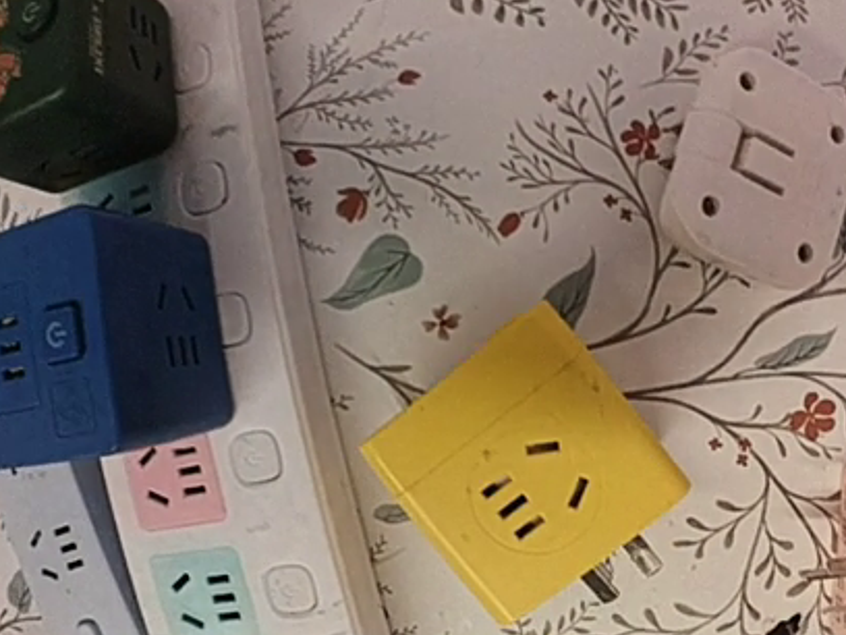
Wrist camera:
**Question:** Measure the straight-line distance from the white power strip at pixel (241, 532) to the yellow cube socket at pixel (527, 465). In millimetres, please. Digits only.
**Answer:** 97

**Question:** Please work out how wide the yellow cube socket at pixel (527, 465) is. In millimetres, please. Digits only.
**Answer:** 57

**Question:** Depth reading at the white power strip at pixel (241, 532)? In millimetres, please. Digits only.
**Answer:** 201

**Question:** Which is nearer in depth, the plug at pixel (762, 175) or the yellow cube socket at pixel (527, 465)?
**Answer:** yellow cube socket

